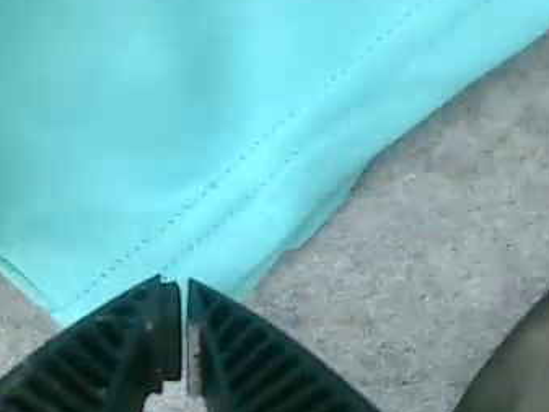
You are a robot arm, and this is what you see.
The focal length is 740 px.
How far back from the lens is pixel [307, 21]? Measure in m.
Around 0.151 m.
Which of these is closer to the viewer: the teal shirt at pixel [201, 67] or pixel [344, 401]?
Pixel [344, 401].
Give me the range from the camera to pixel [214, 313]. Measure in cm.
Around 12.4 cm.
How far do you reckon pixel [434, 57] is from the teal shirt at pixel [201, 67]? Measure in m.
Around 0.048 m.
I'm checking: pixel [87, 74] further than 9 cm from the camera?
Yes.
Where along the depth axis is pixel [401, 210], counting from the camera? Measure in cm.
Around 18.2 cm.
